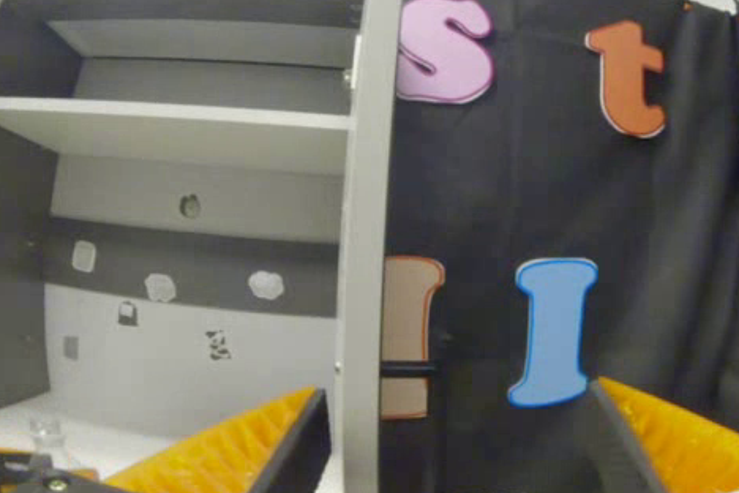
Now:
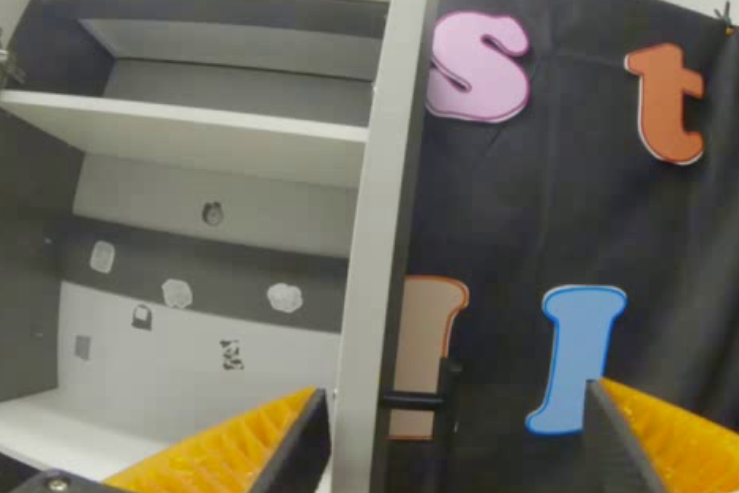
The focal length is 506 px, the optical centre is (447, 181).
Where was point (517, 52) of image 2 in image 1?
[480, 35]
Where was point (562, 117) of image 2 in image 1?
[526, 96]
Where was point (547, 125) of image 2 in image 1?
[511, 104]
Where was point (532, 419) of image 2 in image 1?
[515, 392]
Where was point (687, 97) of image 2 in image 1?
[648, 72]
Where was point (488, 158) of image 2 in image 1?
[456, 139]
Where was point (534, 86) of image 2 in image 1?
[498, 66]
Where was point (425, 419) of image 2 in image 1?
[416, 392]
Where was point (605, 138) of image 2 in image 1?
[569, 114]
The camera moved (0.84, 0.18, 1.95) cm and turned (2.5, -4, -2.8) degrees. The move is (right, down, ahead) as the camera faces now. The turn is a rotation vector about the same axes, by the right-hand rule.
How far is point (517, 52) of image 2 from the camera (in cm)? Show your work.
Match in image 1: (480, 35)
Lens distortion: too large to triangulate
Estimated depth ≈ 84.6 cm
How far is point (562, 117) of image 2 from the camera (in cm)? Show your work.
Match in image 1: (526, 96)
Lens distortion: too large to triangulate
Estimated depth ≈ 85.1 cm
